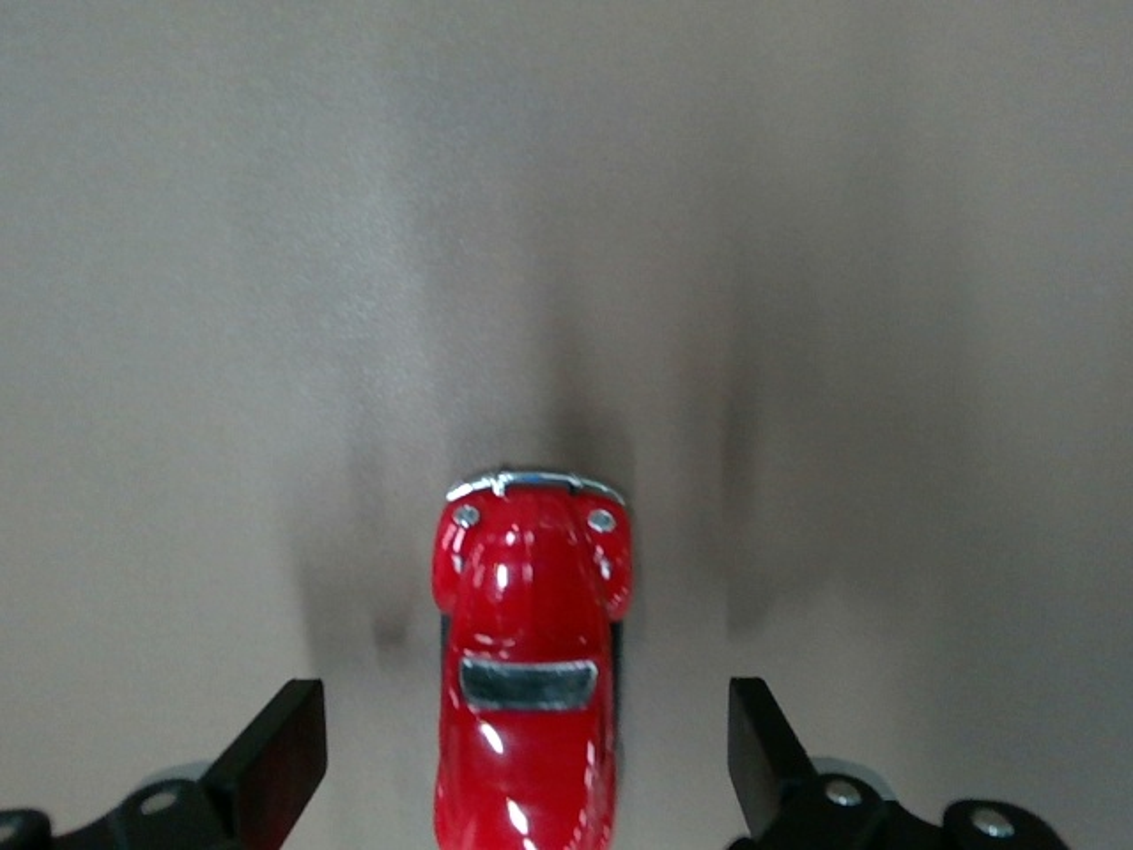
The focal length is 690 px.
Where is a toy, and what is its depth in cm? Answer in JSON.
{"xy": [533, 574], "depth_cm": 14.4}
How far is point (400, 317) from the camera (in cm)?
15.7
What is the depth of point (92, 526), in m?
0.162
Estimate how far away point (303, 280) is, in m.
0.155
